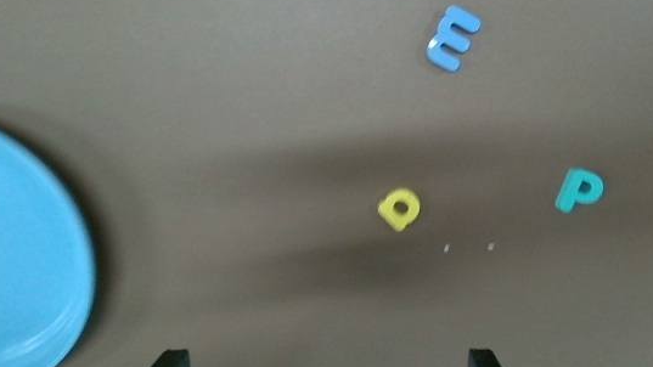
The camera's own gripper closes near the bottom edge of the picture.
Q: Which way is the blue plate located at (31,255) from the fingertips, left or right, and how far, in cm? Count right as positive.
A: -20.9
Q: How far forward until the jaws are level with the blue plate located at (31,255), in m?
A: 0.146
